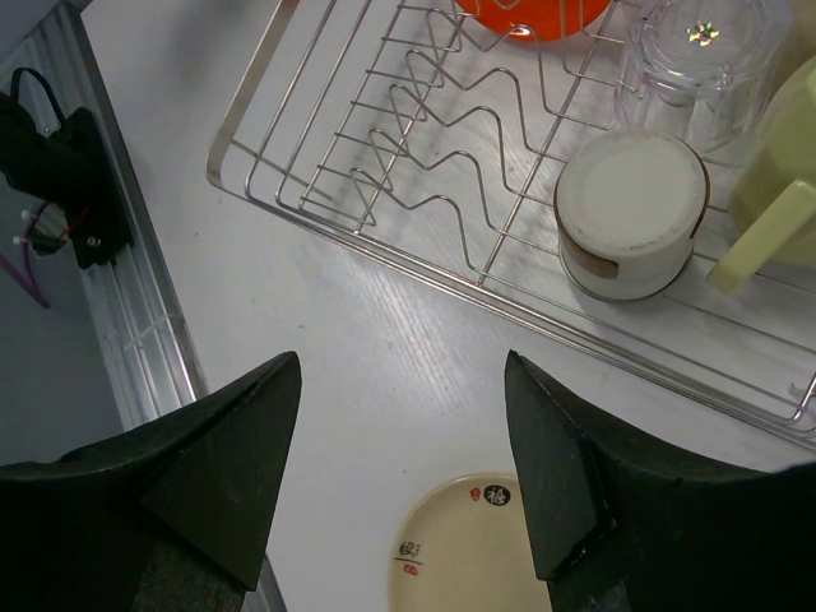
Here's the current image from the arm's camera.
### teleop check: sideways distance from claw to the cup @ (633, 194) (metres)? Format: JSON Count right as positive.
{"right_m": 0.103}

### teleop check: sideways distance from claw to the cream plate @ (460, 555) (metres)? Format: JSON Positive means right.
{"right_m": 0.034}

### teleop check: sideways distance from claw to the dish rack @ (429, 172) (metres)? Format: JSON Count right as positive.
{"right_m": 0.012}

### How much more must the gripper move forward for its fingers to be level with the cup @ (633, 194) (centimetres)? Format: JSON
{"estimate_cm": 10.5}

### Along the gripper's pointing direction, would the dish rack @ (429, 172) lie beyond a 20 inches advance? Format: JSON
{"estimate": false}

